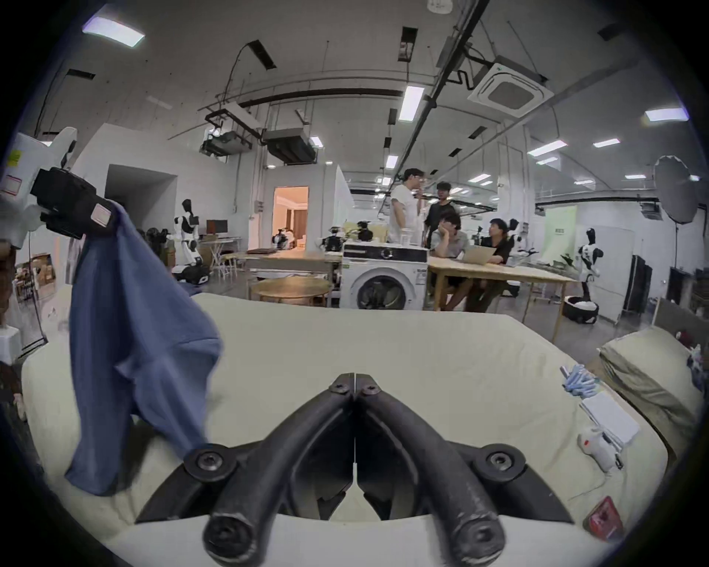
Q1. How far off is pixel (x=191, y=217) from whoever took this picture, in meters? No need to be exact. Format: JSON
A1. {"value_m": 2.84}

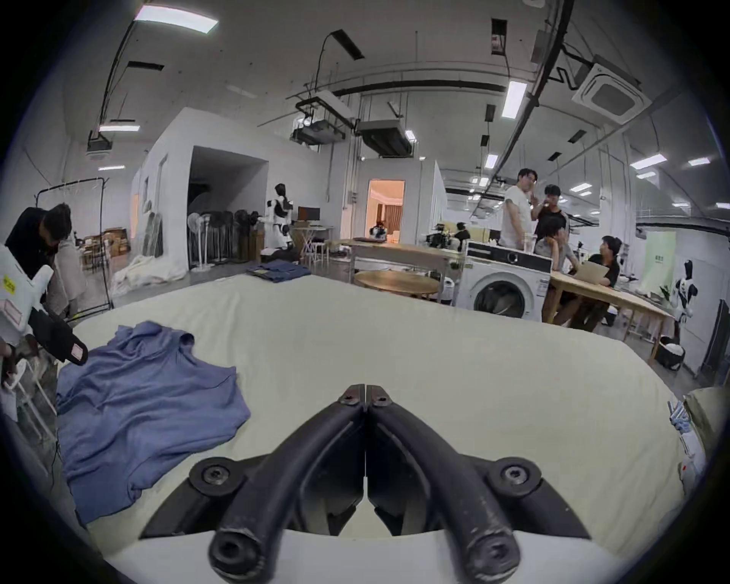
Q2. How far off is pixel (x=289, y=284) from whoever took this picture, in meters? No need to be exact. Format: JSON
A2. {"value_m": 0.90}

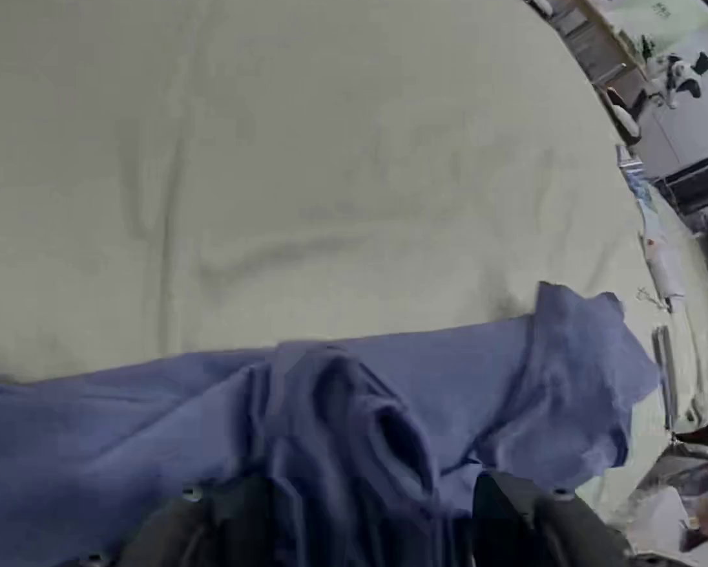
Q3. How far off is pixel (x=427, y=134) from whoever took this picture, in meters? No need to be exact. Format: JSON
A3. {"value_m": 0.25}

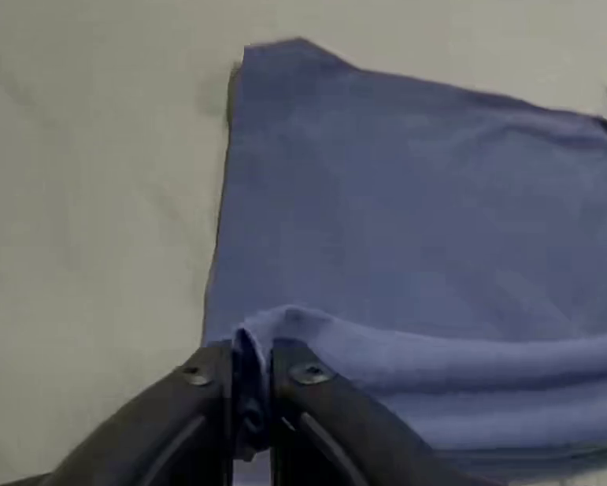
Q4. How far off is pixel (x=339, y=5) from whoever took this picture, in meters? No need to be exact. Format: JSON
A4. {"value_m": 0.44}

